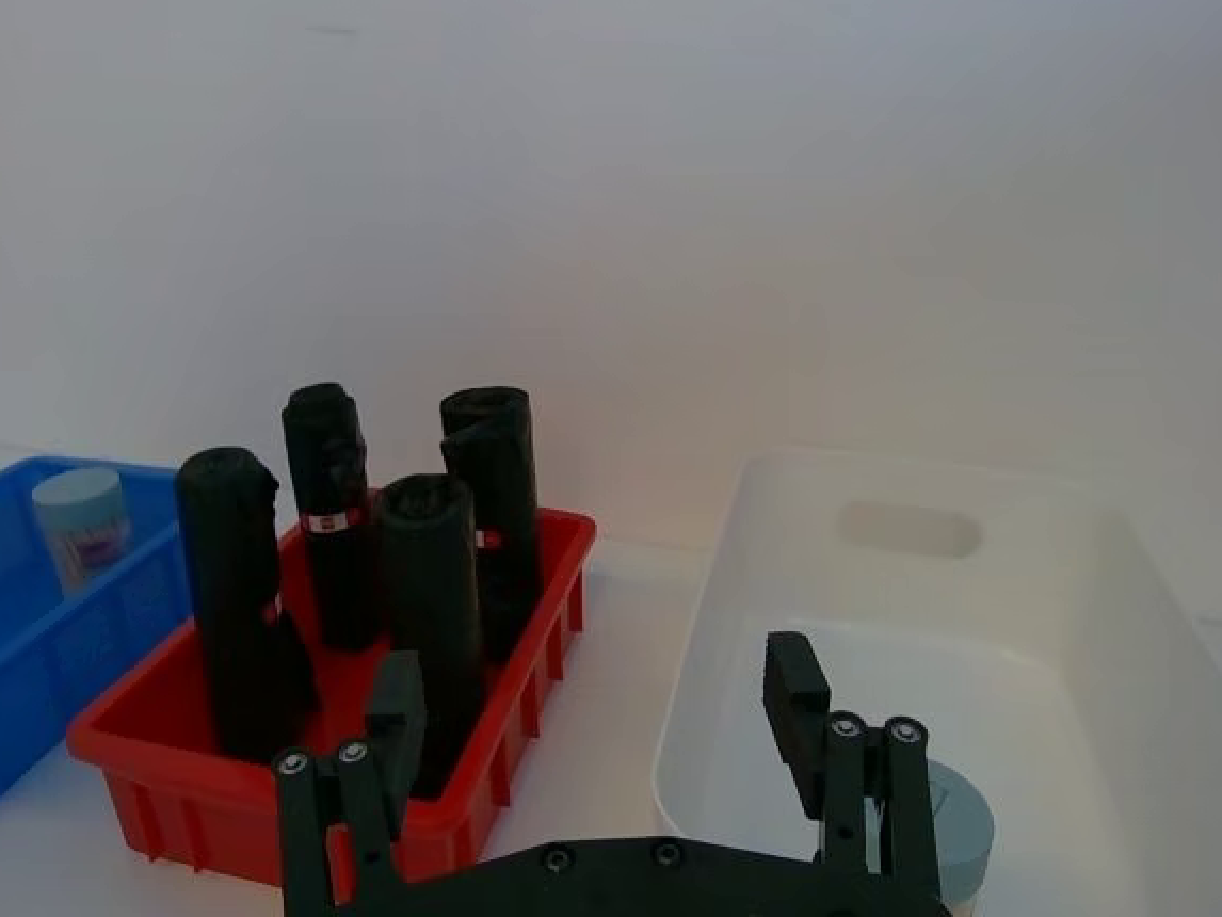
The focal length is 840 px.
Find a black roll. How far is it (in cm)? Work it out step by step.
Location: (259, 670)
Edges: (194, 614), (278, 598)
Apparent size = √((278 - 194)² + (614 - 598)²) = 86 px
True size ≈ 3.7 cm
Depth = focal length · true size / apparent size = 840 · 3.7 / 86 = 36.1 cm
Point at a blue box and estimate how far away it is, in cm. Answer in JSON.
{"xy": [3, 660], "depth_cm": 39.2}
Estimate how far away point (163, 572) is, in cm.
49.5
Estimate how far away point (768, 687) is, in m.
0.16
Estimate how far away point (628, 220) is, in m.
0.54
